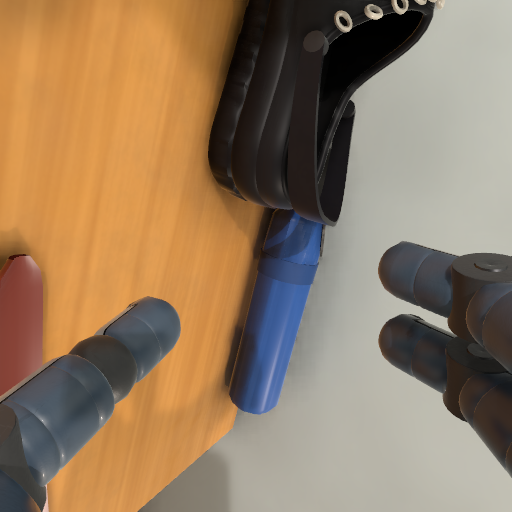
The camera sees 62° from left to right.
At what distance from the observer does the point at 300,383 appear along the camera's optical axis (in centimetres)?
44.6

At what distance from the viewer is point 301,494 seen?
1.486 feet

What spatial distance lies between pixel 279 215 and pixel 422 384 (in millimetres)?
207

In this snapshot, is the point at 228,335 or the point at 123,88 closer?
the point at 123,88

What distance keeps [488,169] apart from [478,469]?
0.263m

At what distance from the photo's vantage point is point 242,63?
0.249 m

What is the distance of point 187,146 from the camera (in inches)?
9.60

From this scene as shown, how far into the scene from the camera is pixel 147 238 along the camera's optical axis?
23.7cm

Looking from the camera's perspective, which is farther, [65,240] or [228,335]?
[228,335]

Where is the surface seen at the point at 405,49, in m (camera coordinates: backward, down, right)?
(-0.274, -0.133, 0.096)

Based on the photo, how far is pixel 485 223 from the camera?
1.190 ft

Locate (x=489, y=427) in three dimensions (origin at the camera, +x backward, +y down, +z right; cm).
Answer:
(-9.0, 3.6, 4.9)

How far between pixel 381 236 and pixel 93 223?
0.920 feet

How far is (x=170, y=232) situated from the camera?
25.4 cm

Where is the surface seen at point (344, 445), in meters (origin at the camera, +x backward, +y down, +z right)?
(-0.429, 0.192, 0.089)

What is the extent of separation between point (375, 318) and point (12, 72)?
1.151 ft

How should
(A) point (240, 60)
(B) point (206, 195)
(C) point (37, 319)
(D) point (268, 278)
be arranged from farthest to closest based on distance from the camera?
(D) point (268, 278) → (B) point (206, 195) → (A) point (240, 60) → (C) point (37, 319)

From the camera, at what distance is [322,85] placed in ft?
1.011

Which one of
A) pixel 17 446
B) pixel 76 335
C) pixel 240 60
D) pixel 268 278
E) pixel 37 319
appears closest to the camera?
pixel 17 446

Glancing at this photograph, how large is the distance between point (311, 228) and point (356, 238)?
8.2cm

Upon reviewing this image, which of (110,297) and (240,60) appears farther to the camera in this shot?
(240,60)

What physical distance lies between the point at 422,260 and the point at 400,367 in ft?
0.108

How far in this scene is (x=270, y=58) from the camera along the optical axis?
9.50 inches
